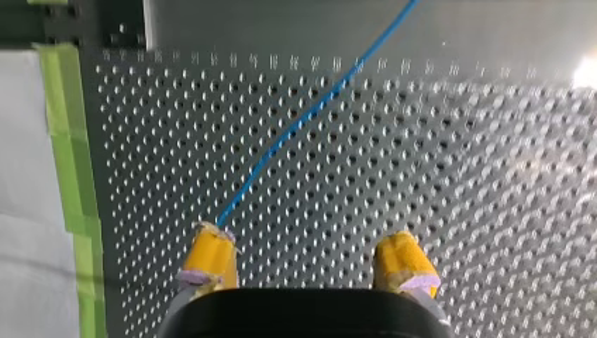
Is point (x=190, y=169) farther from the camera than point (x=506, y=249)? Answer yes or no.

yes

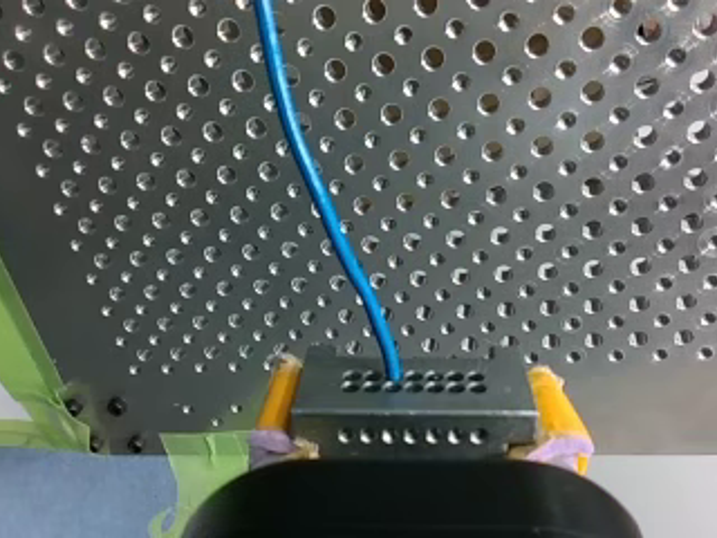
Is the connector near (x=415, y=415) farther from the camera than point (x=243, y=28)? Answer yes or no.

no

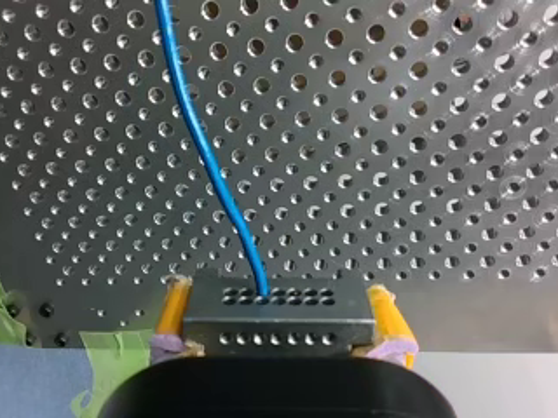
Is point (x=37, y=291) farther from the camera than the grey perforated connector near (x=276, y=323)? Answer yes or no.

yes

